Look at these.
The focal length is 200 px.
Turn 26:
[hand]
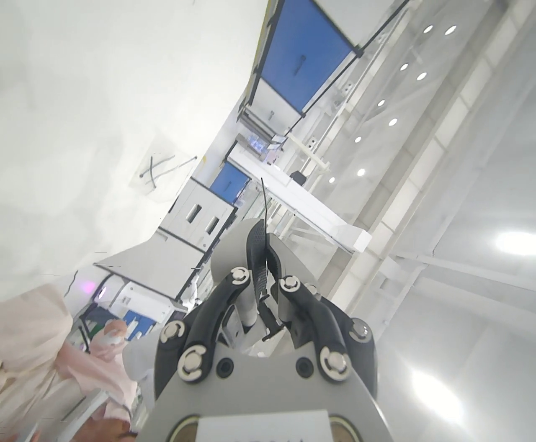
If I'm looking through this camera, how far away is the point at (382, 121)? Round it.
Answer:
Roughly 4.6 m from the viewpoint.
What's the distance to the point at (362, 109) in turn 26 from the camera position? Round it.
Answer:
It's roughly 5.0 m from the lens.
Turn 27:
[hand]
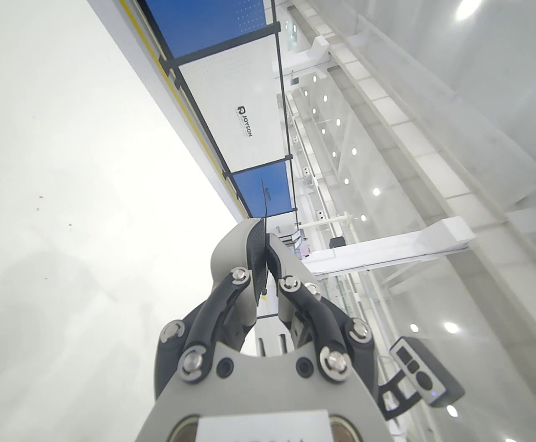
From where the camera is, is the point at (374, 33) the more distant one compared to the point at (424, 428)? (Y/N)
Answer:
Y
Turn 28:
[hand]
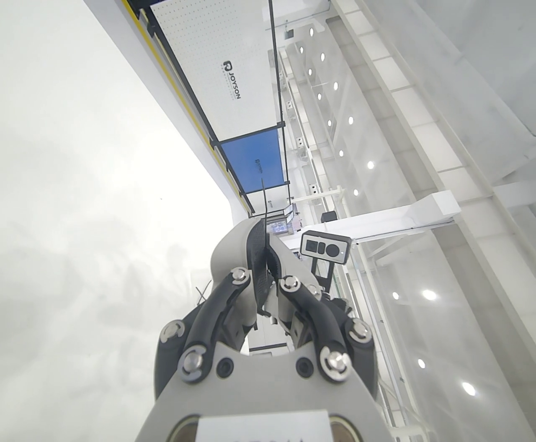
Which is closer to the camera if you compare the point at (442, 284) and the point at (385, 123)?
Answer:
The nearer one is the point at (442, 284).
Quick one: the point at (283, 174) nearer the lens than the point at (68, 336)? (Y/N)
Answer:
N
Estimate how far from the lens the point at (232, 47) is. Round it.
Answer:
I'd estimate 1.6 m.
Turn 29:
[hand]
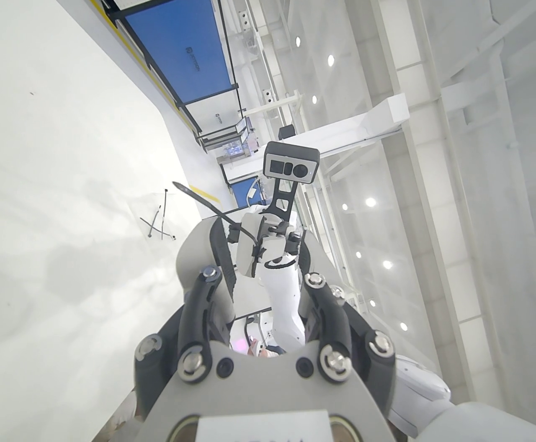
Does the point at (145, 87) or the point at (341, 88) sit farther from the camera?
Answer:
The point at (341, 88), it's more distant.
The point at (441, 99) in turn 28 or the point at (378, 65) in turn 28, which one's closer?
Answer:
Going with the point at (441, 99) in turn 28.
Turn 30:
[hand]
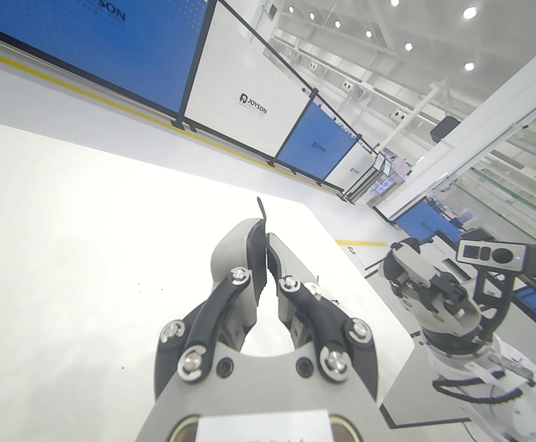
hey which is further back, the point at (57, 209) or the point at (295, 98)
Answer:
The point at (295, 98) is further.
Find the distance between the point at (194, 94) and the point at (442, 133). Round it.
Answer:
About 3.6 m, straight-line.
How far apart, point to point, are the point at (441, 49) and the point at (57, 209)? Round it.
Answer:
roughly 5.4 m
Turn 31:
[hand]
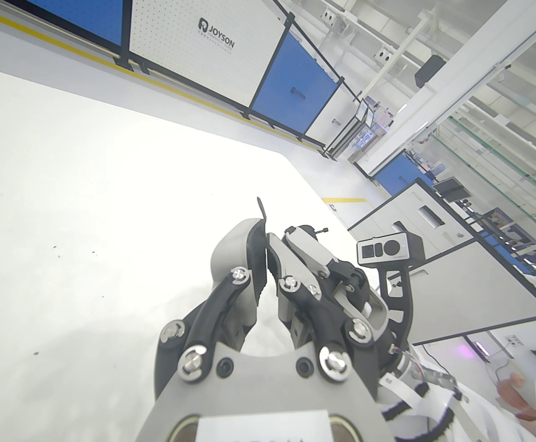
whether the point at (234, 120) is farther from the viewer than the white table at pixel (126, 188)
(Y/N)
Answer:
Y
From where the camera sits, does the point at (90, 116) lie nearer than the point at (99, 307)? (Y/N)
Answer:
N
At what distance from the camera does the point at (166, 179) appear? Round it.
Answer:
Estimated at 0.3 m.
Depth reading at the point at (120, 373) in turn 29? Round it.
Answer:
Roughly 0.2 m from the viewpoint.
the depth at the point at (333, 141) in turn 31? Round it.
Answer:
It's about 3.2 m away.
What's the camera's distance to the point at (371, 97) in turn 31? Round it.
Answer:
It's about 3.7 m away.
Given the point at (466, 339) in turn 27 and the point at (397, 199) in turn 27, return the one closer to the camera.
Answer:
The point at (466, 339) in turn 27 is closer to the camera.
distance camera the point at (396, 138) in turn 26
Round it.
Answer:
Maybe 4.1 m.
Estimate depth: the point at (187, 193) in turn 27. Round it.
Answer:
Depth: 0.4 m.
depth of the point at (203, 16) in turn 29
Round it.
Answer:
About 1.7 m.
